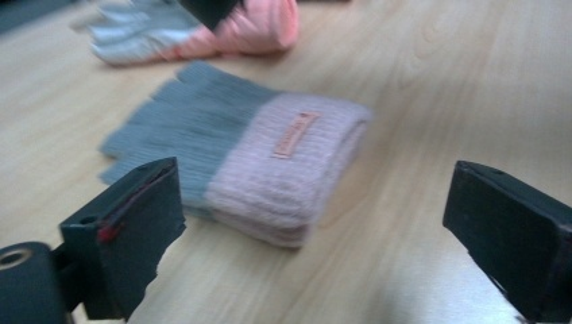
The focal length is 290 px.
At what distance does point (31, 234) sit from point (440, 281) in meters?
0.210

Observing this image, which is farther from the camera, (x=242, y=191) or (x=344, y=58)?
(x=344, y=58)

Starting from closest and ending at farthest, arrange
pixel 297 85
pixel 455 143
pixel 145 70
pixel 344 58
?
pixel 455 143 < pixel 297 85 < pixel 344 58 < pixel 145 70

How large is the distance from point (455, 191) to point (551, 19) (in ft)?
0.949

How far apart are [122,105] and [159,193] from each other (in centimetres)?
19.3

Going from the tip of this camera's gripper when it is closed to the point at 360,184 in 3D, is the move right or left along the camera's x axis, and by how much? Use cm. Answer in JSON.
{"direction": "right", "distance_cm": 3.1}

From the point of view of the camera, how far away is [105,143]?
200mm

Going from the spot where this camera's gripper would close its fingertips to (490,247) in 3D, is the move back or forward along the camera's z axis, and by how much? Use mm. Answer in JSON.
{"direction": "back", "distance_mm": 40}

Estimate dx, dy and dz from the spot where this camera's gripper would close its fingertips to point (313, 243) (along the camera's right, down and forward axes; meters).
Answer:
(0.004, 0.032, 0.027)

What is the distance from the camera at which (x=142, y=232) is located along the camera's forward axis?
0.073m

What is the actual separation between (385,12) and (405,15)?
2.1cm

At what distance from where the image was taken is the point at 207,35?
251 millimetres

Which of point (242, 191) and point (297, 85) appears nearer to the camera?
point (242, 191)

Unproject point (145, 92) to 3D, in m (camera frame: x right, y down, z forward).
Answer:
(-0.119, -0.059, 0.247)

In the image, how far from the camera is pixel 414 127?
0.610 feet

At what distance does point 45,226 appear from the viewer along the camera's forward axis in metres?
0.164

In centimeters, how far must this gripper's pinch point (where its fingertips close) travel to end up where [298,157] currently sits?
2.8

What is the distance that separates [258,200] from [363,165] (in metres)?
0.071

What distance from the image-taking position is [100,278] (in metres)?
0.062

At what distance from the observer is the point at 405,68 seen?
23.2 cm

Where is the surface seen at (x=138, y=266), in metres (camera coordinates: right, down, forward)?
(-0.037, 0.026, 0.072)

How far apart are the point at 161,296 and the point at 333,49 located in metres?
0.231

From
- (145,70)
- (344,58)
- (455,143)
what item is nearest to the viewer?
(455,143)

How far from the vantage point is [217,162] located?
0.168m

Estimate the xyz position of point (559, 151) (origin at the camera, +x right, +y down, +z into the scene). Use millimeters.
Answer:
(152, -6, 162)

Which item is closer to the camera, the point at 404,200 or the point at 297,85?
the point at 404,200

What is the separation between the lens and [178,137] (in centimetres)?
18.8
